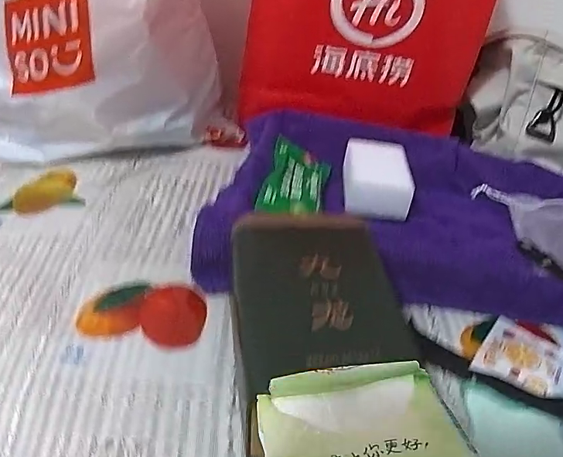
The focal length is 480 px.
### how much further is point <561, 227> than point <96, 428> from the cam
About 173 millimetres further away.

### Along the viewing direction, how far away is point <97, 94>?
That's 371 millimetres.

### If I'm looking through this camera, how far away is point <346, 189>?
Maybe 383 millimetres.

